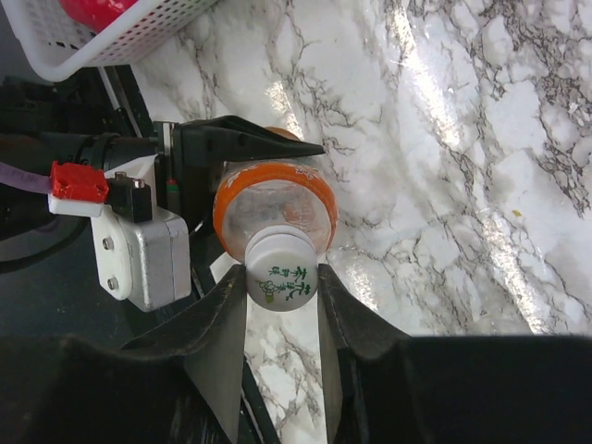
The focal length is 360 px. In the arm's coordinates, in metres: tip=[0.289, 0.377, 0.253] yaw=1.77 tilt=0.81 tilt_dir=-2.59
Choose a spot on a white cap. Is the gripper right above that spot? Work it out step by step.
White cap: pixel (280, 269)
Going straight down, the gripper lands at: (283, 271)
Offset right in the image ≈ 0.004 m
Offset up in the image ≈ 0.004 m
Image right, in the arm's axes = (cos(yaw), sin(yaw)) = (cos(1.77), sin(1.77)) = (-0.198, 0.980)
Image up, in the arm's axes = (-sin(yaw), cos(yaw)) = (-0.980, -0.198)
Move = offset right * image right + offset up * image up = 0.004 * (-0.198, 0.980) + 0.004 * (-0.980, -0.198) = (-0.005, 0.003) m
New position = tip + move = (0.289, 0.377) + (-0.005, 0.003) = (0.284, 0.380) m
Length of the move = sqrt((-0.005)^2 + 0.003^2) = 0.006 m
Lined up (within 0.02 m)? 0.006 < 0.02, so yes
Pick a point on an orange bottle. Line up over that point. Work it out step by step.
Orange bottle: pixel (273, 198)
Going straight down, the gripper lands at: (283, 271)
Offset right in the image ≈ -0.018 m
Offset up in the image ≈ 0.028 m
Image right, in the arm's axes = (cos(yaw), sin(yaw)) = (cos(1.77), sin(1.77)) = (-0.198, 0.980)
Image up, in the arm's axes = (-sin(yaw), cos(yaw)) = (-0.980, -0.198)
Move = offset right * image right + offset up * image up = -0.018 * (-0.198, 0.980) + 0.028 * (-0.980, -0.198) = (-0.024, -0.023) m
New position = tip + move = (0.289, 0.377) + (-0.024, -0.023) = (0.265, 0.354) m
Length of the move = sqrt((-0.024)^2 + (-0.023)^2) = 0.033 m
Lined up already (within 0.02 m)? 0.033 >= 0.02, so no
